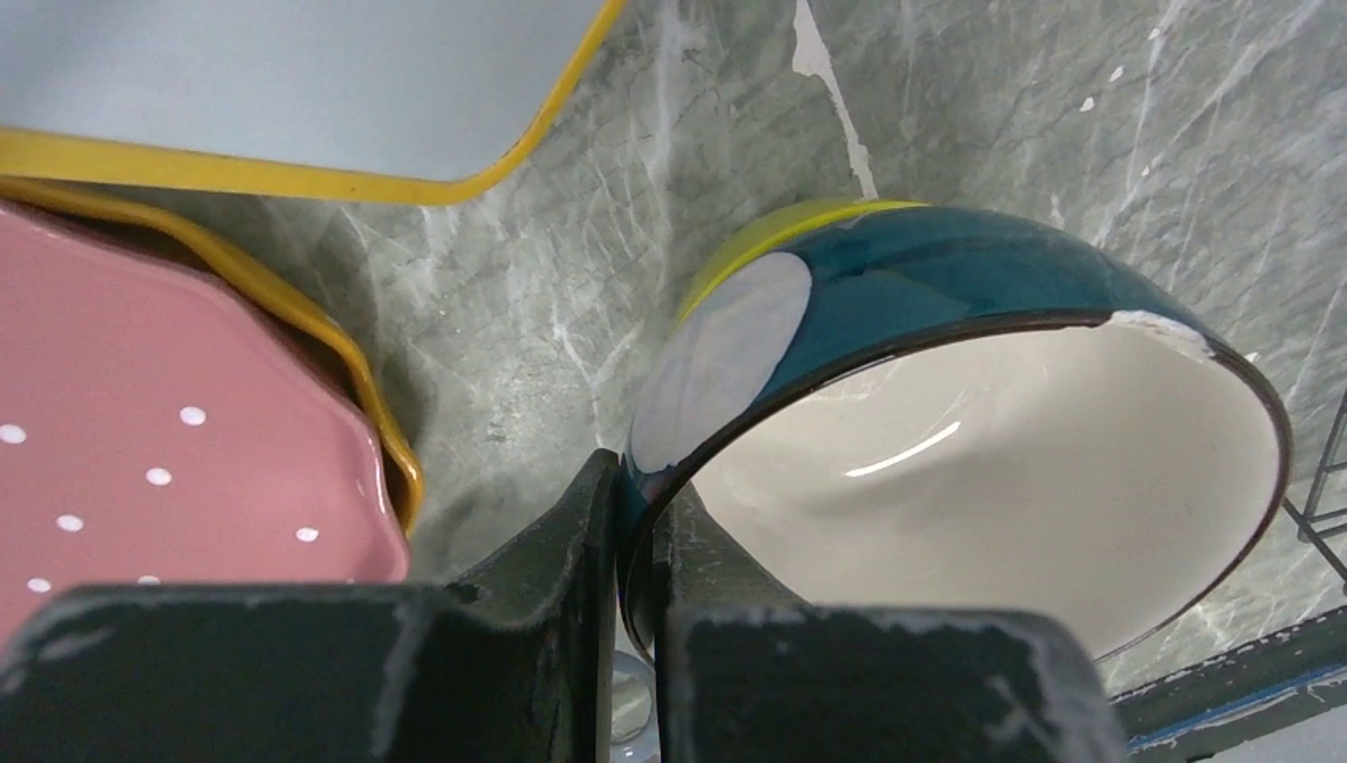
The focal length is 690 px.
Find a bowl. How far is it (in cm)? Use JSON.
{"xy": [961, 425], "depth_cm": 15.9}
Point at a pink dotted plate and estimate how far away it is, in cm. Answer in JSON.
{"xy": [194, 468], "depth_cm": 20.2}
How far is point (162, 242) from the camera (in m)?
0.170
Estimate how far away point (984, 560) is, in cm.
16.2
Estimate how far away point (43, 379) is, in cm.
18.1
